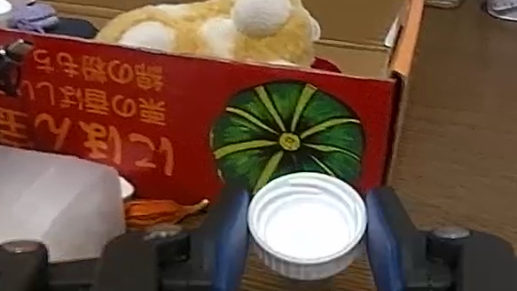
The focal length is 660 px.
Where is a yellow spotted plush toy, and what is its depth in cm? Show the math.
Pixel: (259, 20)
Endpoints: (130, 11), (319, 28)
Size in the image = √((319 − 130)² + (28 − 11)²) = 190 px
Real size ≈ 8.3 cm
Distance from the camera = focal length × real size / size in the image = 660 × 8.3 / 190 = 28.8 cm
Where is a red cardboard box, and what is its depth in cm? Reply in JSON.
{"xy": [145, 113], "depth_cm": 25.3}
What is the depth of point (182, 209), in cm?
26.0
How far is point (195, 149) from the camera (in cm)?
25.5
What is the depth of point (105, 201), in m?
0.21
